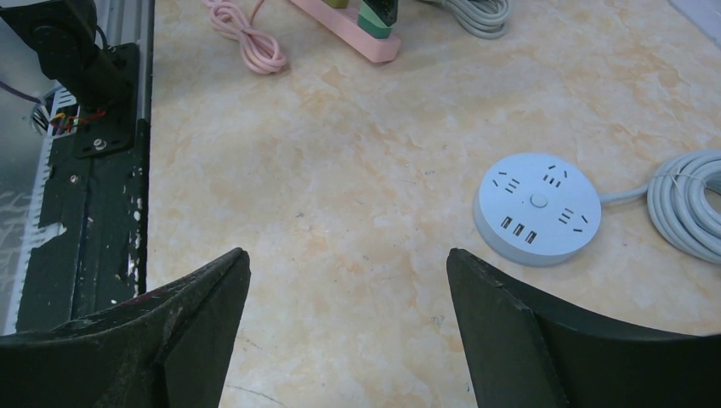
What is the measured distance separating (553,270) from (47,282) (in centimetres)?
49.6

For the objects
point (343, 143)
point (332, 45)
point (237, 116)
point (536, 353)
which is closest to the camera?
point (536, 353)

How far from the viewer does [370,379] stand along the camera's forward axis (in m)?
0.307

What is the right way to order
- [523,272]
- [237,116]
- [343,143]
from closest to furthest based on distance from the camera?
[523,272]
[343,143]
[237,116]

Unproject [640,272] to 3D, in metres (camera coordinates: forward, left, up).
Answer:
(0.327, -0.252, -0.059)

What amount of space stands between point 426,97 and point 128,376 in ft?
1.407

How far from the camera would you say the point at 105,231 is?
39.5cm

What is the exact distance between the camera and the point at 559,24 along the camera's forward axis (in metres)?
0.485

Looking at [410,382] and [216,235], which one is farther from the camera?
[216,235]

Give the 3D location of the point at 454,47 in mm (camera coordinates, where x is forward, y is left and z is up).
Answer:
(481, -123, 209)

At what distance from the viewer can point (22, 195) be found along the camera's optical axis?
424 millimetres

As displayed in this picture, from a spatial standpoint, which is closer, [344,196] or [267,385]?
[267,385]

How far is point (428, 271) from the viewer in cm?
34.6

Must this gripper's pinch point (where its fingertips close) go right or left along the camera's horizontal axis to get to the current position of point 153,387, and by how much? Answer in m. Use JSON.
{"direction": "left", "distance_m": 0.040}

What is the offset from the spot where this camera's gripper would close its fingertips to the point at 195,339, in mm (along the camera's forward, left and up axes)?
(-51, 40, -15)

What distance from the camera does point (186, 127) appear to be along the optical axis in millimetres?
458

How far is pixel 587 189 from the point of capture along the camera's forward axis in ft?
1.110

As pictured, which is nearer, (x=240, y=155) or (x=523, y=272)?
(x=523, y=272)

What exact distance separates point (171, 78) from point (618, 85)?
1.874 feet

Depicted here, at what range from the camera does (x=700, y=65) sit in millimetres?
431

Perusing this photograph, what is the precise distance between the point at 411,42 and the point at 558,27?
195 mm

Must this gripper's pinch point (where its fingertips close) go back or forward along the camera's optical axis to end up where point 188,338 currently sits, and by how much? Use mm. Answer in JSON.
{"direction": "back", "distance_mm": 55}

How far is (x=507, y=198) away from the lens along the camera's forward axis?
34.2cm

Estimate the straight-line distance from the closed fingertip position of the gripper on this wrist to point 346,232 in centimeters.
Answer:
22.4

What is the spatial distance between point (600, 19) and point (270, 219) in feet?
1.637

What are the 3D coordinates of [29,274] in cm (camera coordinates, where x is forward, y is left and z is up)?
(37.4, 34.1, -7.0)

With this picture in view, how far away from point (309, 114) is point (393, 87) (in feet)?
0.357
